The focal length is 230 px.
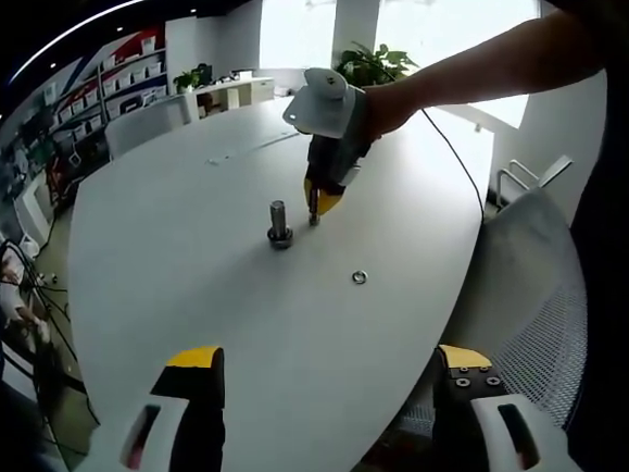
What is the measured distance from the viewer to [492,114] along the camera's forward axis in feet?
5.12

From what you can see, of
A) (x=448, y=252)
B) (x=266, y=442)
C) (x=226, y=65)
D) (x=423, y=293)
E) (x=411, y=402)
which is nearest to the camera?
(x=266, y=442)

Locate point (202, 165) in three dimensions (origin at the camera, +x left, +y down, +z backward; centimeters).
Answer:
(28.6, -18.3, -52.2)

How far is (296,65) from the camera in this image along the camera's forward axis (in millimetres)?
2789

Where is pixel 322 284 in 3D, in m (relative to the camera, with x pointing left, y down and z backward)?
(-0.009, 0.060, -0.280)

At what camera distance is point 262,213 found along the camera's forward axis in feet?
1.25

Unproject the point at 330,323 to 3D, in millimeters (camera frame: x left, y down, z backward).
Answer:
(-18, 97, -242)

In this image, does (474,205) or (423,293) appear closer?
(423,293)

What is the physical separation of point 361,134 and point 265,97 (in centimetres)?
332.4

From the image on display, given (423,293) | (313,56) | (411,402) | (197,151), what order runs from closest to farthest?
(411,402) < (423,293) < (197,151) < (313,56)

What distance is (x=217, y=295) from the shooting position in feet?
0.86

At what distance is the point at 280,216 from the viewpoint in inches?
11.50

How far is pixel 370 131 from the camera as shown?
0.824 ft

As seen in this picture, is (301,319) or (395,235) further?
(395,235)

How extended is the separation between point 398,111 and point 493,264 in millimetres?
289

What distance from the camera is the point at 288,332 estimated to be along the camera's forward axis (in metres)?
0.23

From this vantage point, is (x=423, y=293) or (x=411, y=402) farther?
(x=423, y=293)

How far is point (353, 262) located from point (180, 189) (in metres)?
0.40

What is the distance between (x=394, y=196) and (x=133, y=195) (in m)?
0.61

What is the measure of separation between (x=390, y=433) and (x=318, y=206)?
11.69 inches

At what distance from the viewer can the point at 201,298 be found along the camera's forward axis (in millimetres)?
256

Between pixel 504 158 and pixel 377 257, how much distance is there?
2.46 metres

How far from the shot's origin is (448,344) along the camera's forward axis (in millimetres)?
222
